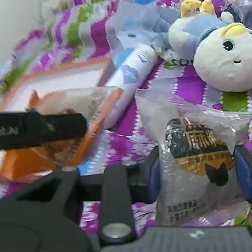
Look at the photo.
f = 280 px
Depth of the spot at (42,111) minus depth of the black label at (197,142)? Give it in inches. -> 3.2 in
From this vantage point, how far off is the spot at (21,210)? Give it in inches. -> 2.7 in
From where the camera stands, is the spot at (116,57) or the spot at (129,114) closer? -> the spot at (129,114)
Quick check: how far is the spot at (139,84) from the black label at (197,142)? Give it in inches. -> 17.3 in
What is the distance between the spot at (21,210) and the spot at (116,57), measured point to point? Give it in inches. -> 26.2 in
